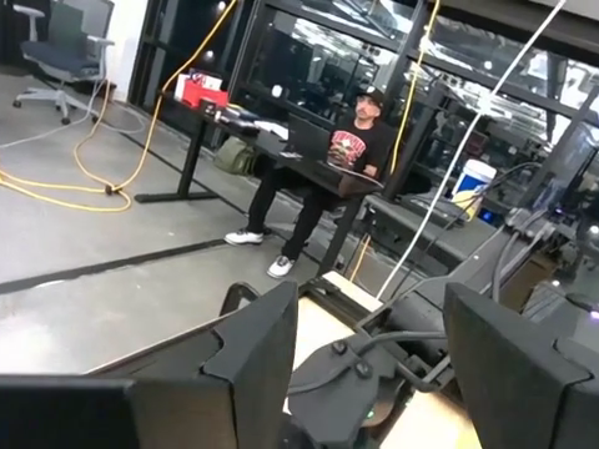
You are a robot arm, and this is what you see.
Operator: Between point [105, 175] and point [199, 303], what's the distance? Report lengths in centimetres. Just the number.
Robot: 160.3
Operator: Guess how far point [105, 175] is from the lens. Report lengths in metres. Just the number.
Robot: 3.208
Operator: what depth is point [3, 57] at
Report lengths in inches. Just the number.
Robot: 161.7
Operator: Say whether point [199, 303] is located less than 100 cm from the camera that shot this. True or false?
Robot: false
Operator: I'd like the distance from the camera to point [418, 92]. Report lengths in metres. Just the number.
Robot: 3.461
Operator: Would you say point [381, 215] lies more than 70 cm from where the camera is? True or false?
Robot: true
